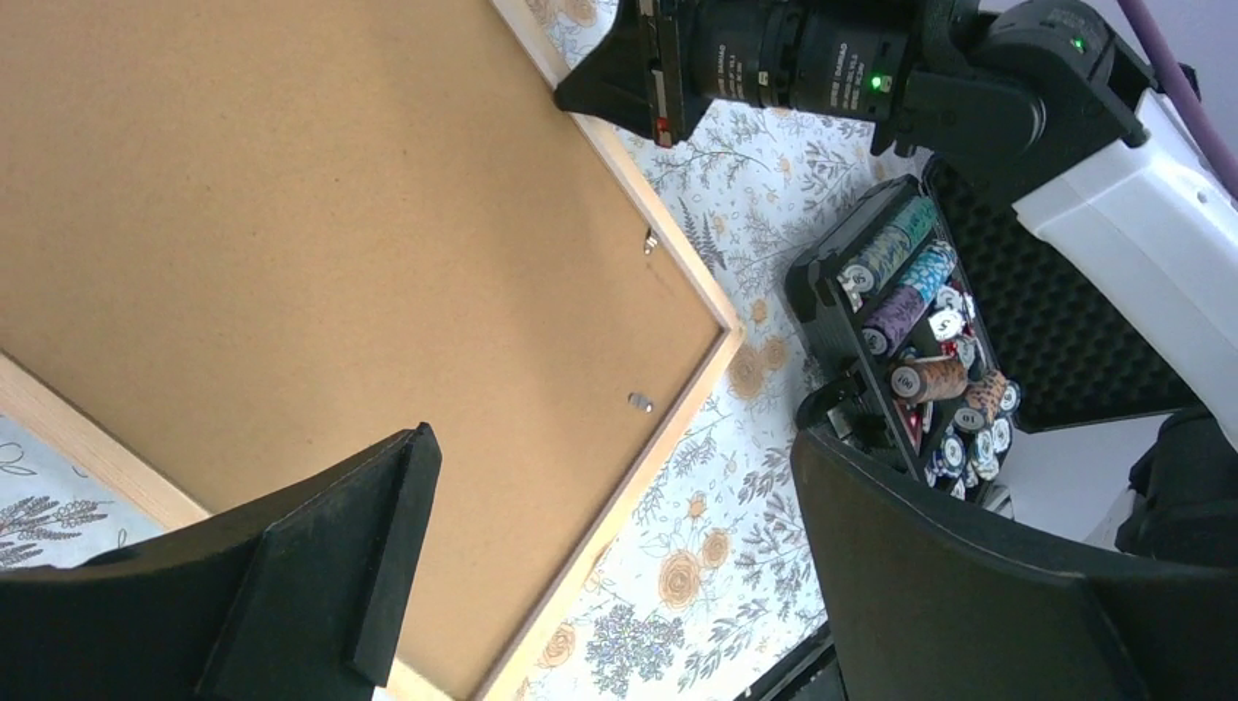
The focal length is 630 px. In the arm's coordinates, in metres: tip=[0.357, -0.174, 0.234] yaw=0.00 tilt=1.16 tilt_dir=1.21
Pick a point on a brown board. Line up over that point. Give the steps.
Brown board: pixel (324, 259)
Going straight down, the gripper lands at: (349, 446)
Offset right in the picture ~ -0.019 m
Offset up in the picture ~ 0.095 m
Picture right, in the arm's axes = (cos(yaw), sin(yaw)) = (cos(0.00), sin(0.00)) = (1.000, 0.000)
Picture up, in the arm's axes = (-sin(yaw), cos(yaw)) = (0.000, 1.000)
Move = offset right * picture right + offset up * picture up = -0.019 * (1.000, 0.000) + 0.095 * (0.000, 1.000) = (-0.019, 0.095) m
Goal = tip + move = (0.357, -0.174) + (-0.019, 0.095) = (0.338, -0.079) m
Distance to move = sqrt((-0.019)**2 + 0.095**2) = 0.097 m
Lined up before the move (within 0.02 m)? 0.097 >= 0.02, so no
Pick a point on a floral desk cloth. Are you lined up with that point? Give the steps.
Floral desk cloth: pixel (698, 605)
Going straight down, the gripper lands at: (349, 446)
Offset right in the picture ~ 0.254 m
Offset up in the picture ~ -0.113 m
Picture right, in the arm's axes = (cos(yaw), sin(yaw)) = (cos(0.00), sin(0.00)) = (1.000, 0.000)
Picture up, in the arm's axes = (-sin(yaw), cos(yaw)) = (0.000, 1.000)
Move = offset right * picture right + offset up * picture up = 0.254 * (1.000, 0.000) + (-0.113) * (0.000, 1.000) = (0.254, -0.113) m
Goal = tip + move = (0.357, -0.174) + (0.254, -0.113) = (0.611, -0.287) m
Distance to move = sqrt(0.254**2 + (-0.113)**2) = 0.278 m
Lined up (within 0.02 m)? 0.278 >= 0.02, so no
